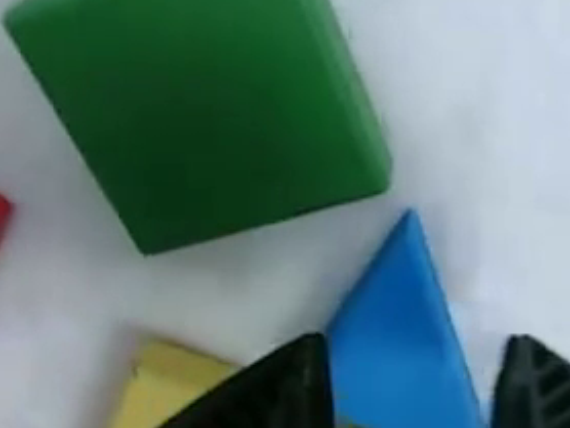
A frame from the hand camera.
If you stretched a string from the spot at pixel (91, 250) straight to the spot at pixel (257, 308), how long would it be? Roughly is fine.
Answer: About 1 inch.
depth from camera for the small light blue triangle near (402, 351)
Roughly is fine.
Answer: About 5 inches.
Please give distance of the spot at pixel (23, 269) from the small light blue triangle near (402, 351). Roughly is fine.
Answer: Somewhere around 2 inches.
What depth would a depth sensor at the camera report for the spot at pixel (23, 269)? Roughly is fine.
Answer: Maybe 6 inches.
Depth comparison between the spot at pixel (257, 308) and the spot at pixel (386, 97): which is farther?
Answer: the spot at pixel (257, 308)
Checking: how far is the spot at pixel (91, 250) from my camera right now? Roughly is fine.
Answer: Maybe 6 inches.
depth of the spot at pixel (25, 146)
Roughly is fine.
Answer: Around 5 inches.
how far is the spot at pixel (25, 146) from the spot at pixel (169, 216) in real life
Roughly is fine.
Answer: Straight line: 1 inch.
